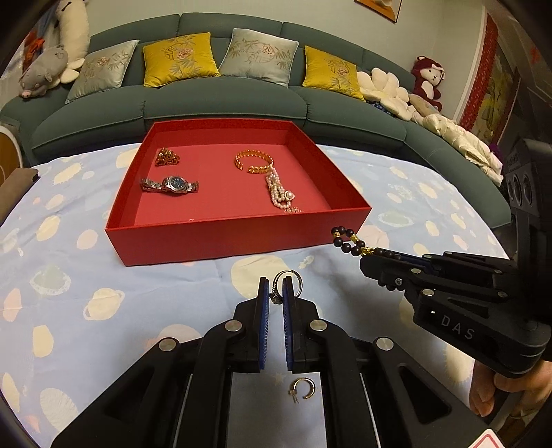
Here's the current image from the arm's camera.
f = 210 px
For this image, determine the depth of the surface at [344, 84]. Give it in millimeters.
1056 mm.
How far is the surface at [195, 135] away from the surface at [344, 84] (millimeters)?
1200 mm.
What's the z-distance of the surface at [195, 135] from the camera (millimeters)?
311 mm.
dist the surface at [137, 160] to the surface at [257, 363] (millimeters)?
242 mm.
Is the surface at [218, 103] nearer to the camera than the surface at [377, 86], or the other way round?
The surface at [218, 103].
